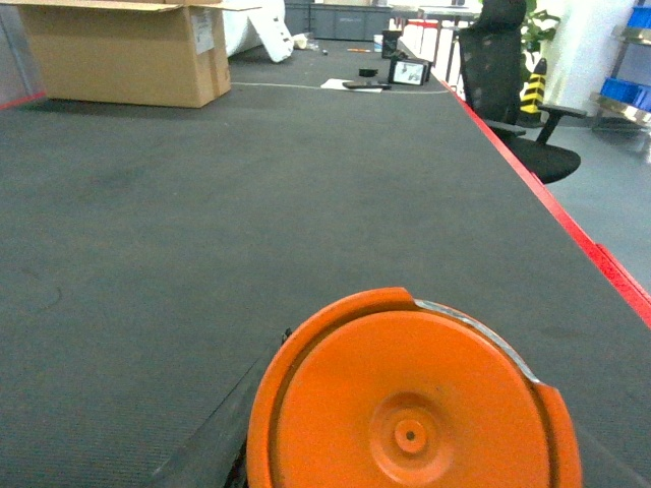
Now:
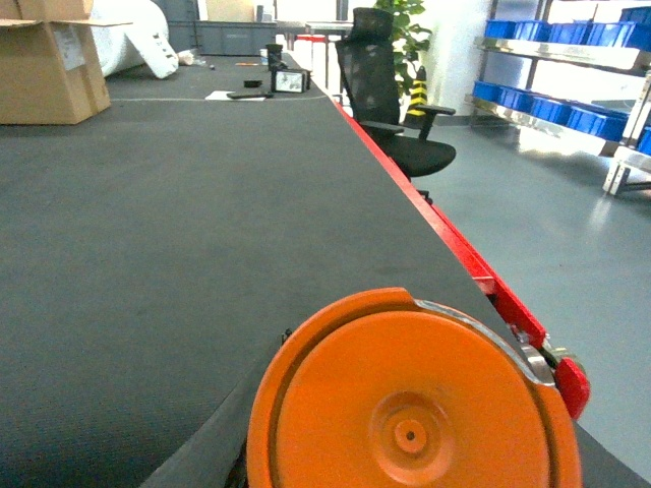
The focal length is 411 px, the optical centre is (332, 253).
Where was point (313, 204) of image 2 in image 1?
[449, 225]
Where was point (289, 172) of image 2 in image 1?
[417, 180]
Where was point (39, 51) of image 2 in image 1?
[176, 35]
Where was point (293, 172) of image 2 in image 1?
[421, 181]
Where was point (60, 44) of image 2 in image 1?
[195, 28]
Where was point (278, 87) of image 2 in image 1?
[396, 78]
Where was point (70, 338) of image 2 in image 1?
[198, 365]
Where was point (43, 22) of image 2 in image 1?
[183, 7]
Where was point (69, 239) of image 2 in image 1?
[195, 239]
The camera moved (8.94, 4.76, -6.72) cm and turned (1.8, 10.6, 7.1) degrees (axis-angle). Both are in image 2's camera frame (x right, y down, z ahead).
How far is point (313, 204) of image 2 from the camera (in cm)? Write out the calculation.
Match in image 1: (449, 225)
Lens distortion: small
Corrected for the turn = (449, 225) rotated by (-1.8, -10.6, -7.1) degrees = (367, 230)
Shift in x = 367 - 313 = 54 px
Pixels from centre = 367 - 332 = 35 px
Depth = (focal length * move right - pixels from centre * move ahead) / shift = (411 * 8.94 - 35 * (-6.72)) / 54 = (3674.34 - (-235.2)) / 54 = 3909.54 / 54 = 72.4 cm
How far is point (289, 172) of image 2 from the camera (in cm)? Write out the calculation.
Match in image 1: (417, 180)
Lens distortion: small
Corrected for the turn = (417, 180) rotated by (-1.8, -10.6, -7.1) degrees = (331, 189)
Shift in x = 331 - 289 = 42 px
Pixels from centre = 331 - 332 = -1 px
Depth = (focal length * move right - pixels from centre * move ahead) / shift = (411 * 8.94 - (-1) * (-6.72)) / 42 = (3674.34 - 6.72) / 42 = 3667.62 / 42 = 87.3 cm
